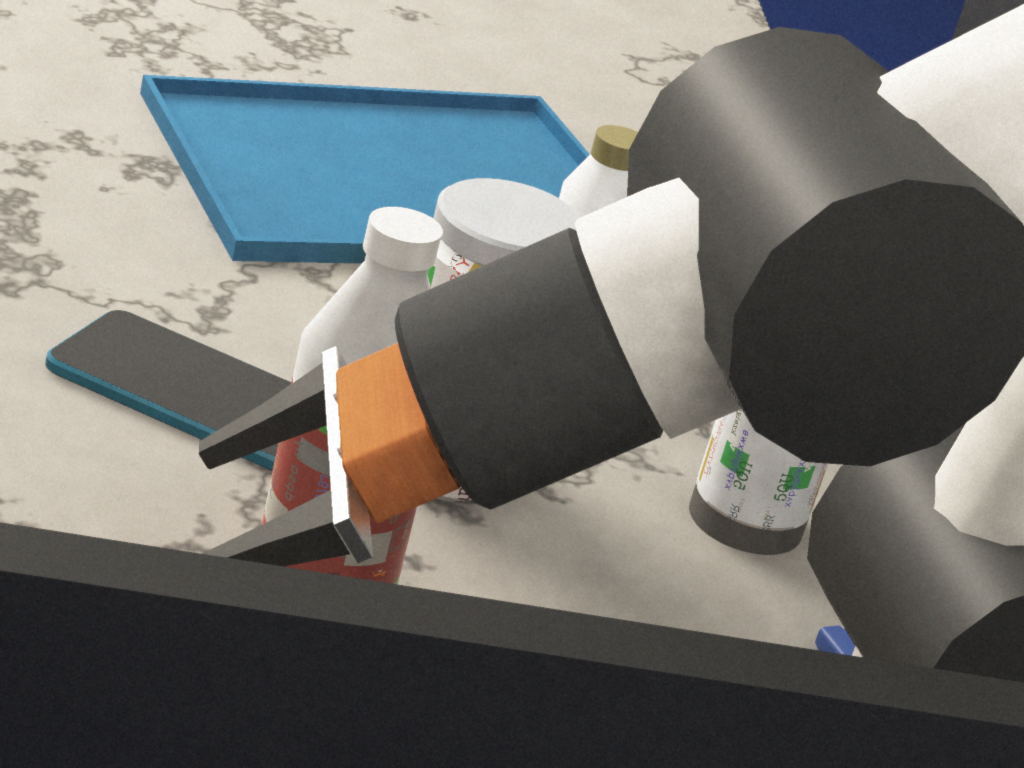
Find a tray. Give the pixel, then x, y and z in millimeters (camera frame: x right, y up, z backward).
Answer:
(343, 156), at (-104, 141, -1448)

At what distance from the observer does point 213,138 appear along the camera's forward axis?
1.427m

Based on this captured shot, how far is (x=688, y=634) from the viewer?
60.5cm

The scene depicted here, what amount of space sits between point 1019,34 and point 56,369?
0.578 meters

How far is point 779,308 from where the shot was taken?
2.270 ft

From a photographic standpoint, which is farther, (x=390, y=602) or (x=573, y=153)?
(x=573, y=153)

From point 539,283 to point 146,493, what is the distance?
0.406 meters

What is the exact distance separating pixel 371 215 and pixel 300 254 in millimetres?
382

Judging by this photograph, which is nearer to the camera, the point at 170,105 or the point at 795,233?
the point at 795,233

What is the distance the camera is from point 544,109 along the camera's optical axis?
156.3cm

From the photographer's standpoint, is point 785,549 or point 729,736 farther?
point 785,549

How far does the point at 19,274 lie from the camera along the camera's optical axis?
123.7cm

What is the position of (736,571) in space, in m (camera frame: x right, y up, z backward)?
(0.110, -0.092, -1.146)

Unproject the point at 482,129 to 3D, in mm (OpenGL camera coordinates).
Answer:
(-19, 167, -1533)

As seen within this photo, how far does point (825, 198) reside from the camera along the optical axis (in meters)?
0.679

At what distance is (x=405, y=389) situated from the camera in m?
0.760

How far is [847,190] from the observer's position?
680 millimetres

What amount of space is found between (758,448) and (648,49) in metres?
0.663
